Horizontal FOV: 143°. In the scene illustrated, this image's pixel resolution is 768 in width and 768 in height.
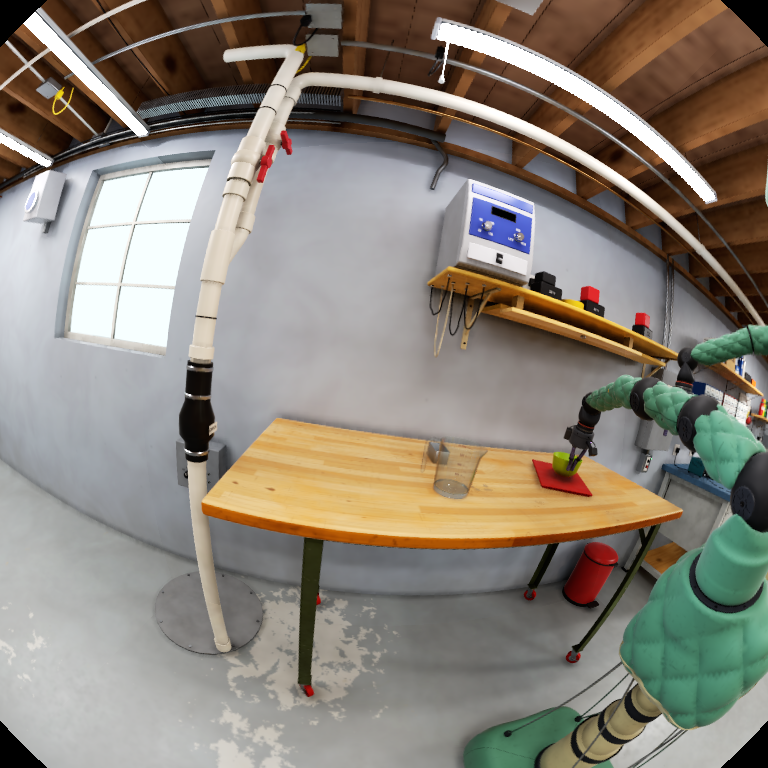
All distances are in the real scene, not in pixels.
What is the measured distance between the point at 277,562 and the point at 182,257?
60.16 inches

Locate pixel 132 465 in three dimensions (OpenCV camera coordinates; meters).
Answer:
(-1.297, 0.420, 1.176)

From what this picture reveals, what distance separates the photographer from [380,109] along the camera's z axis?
3.465 feet

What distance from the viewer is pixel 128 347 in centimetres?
117.6

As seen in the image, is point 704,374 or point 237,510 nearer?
point 237,510

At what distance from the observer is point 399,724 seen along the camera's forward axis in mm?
630

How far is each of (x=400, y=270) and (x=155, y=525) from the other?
5.919 feet

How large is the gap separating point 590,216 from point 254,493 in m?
1.91

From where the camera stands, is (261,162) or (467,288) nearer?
(261,162)

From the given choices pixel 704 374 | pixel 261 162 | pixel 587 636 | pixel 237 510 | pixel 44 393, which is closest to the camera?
pixel 237 510

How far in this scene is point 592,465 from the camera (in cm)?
121.7

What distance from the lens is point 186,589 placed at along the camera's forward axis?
105.5 centimetres

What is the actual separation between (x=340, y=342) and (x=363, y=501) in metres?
0.69

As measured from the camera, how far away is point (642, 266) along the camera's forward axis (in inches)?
51.19

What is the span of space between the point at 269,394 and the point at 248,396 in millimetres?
95

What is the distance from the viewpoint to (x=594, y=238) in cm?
124.7

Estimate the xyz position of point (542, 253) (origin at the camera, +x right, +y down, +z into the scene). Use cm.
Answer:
(74.9, -61.7, 123.2)

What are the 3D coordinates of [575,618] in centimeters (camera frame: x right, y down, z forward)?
(112.8, 138.2, 118.7)

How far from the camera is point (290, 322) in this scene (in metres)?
1.17

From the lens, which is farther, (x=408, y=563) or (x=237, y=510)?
(x=408, y=563)

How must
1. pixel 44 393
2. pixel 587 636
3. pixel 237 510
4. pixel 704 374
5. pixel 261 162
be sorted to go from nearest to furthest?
1. pixel 237 510
2. pixel 261 162
3. pixel 587 636
4. pixel 44 393
5. pixel 704 374

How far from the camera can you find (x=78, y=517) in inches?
44.01

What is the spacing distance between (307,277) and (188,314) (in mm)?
552
